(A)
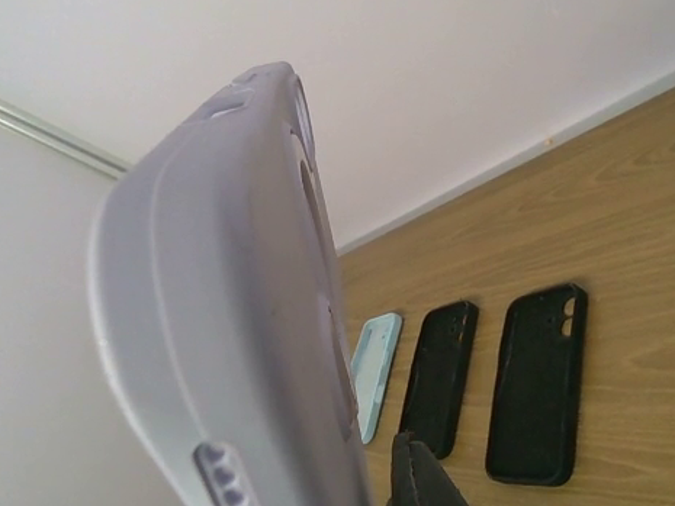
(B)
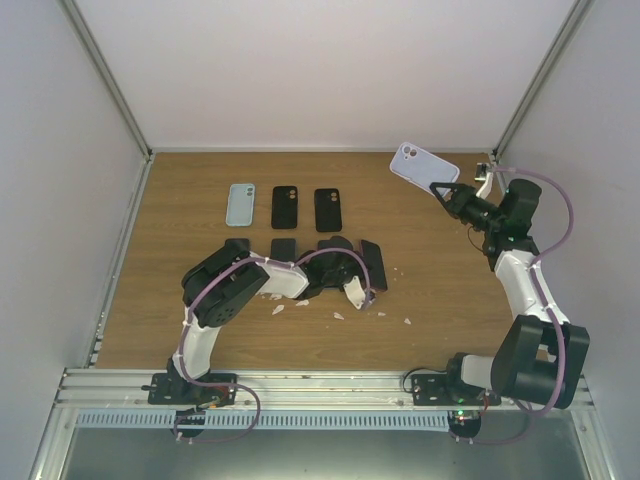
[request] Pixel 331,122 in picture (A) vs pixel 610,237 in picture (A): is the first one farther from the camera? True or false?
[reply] True.
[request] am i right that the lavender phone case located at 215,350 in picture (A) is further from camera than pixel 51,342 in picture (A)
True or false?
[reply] False.
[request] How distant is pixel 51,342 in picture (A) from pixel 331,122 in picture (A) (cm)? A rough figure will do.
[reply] 52 cm.
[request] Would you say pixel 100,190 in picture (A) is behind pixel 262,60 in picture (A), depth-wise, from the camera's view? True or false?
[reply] True.
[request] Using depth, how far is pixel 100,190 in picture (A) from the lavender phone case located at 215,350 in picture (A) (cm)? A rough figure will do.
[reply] 95 cm.
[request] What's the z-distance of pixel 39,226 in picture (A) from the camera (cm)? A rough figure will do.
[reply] 87 cm.
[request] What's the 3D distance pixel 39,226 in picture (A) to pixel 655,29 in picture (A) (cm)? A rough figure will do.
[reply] 83 cm.
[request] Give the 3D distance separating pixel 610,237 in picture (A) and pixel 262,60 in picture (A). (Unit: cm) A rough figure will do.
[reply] 39 cm.
